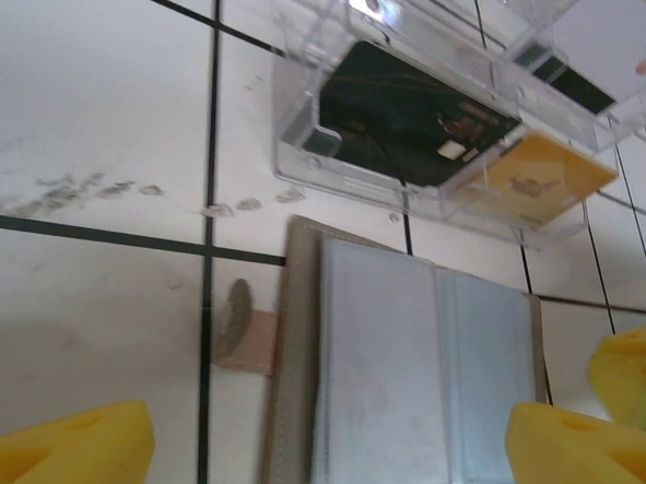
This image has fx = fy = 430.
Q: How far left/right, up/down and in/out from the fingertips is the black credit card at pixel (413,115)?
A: right 3 cm, up 5 cm, forward 12 cm
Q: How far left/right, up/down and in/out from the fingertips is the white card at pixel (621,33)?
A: right 14 cm, up 8 cm, forward 16 cm
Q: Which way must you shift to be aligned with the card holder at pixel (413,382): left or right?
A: right
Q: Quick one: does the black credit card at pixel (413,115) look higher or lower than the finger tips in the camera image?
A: higher
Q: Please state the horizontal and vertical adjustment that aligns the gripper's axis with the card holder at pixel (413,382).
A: right 3 cm, down 5 cm
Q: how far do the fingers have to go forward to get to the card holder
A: 7 cm
